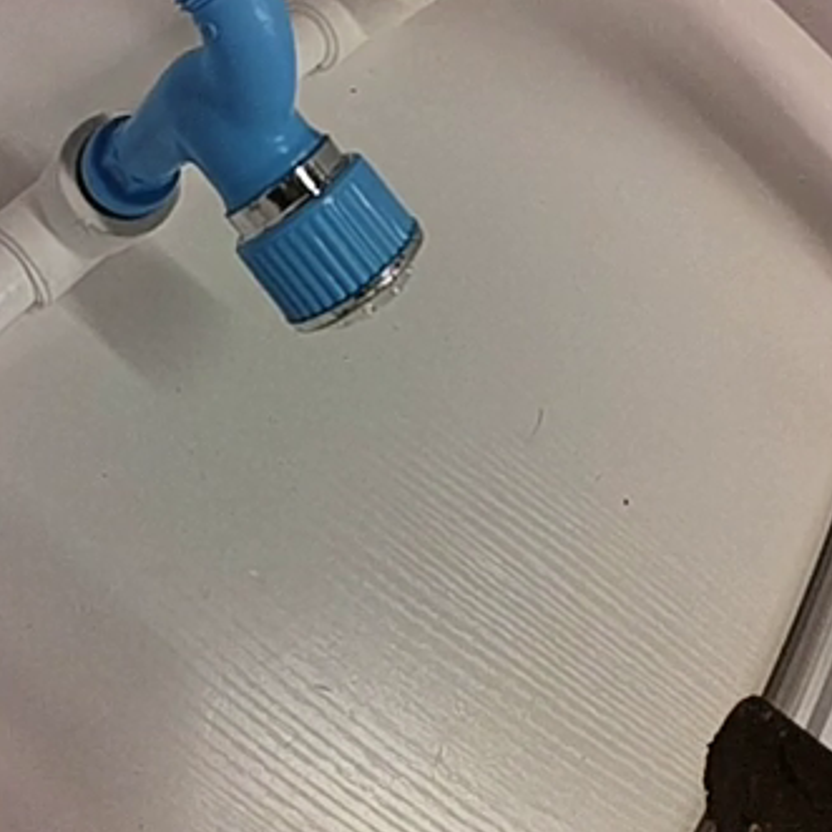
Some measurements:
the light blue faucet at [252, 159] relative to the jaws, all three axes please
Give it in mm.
Roughly 23 mm left, 40 mm up and 118 mm forward.

